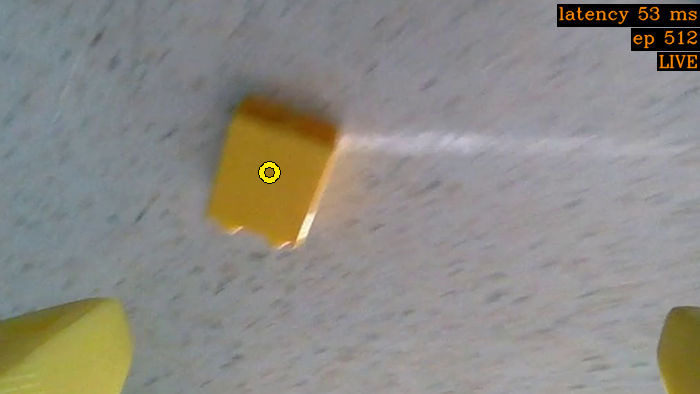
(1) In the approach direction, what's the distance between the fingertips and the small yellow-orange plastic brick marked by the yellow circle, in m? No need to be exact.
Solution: approx. 0.07 meters
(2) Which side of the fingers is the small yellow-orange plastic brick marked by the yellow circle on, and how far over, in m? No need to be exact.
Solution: 0.04 meters left
